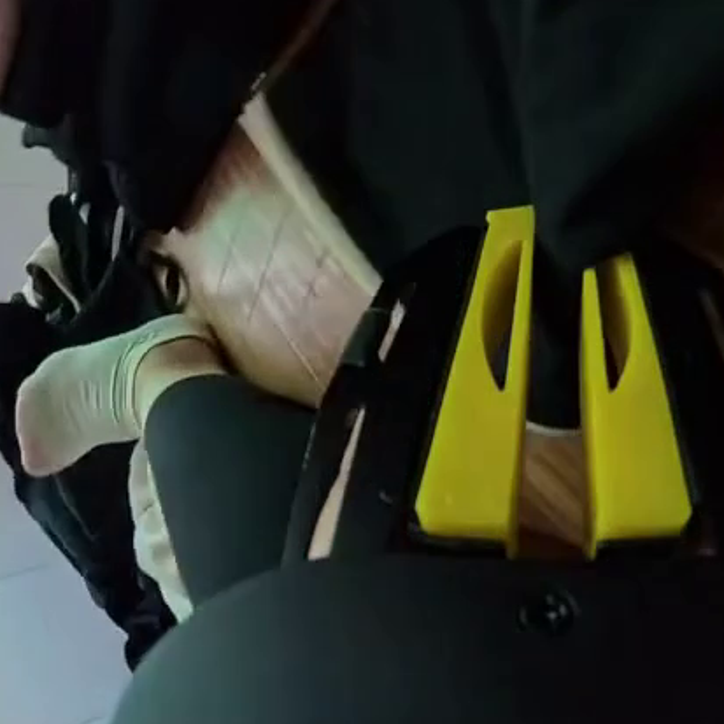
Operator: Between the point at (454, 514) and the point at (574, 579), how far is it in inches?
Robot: Just about 0.8 in.
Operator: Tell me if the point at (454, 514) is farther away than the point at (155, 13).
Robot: no
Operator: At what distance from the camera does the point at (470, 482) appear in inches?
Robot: It's roughly 2.8 in from the lens.
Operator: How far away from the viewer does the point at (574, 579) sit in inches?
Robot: 2.1 in.
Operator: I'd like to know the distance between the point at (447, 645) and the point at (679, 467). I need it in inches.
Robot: My estimate is 1.6 in.
